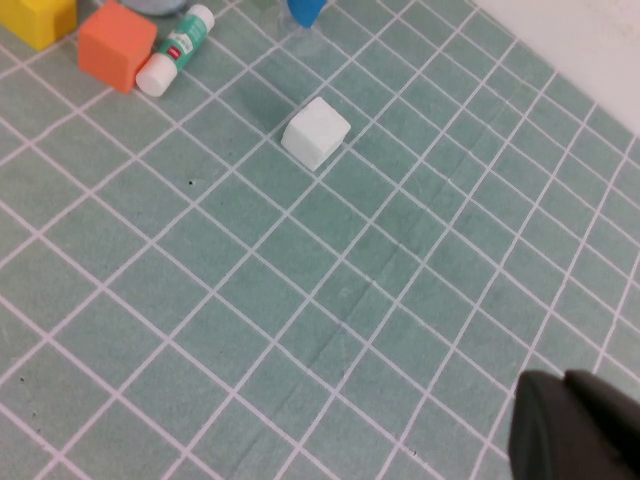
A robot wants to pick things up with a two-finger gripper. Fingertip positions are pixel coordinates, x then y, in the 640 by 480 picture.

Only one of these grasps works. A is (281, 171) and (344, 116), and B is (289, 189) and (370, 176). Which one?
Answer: A

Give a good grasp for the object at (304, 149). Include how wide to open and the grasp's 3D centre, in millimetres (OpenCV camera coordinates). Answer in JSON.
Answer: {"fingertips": [[283, 115], [340, 165]], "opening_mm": 57, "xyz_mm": [0, -81, 452]}

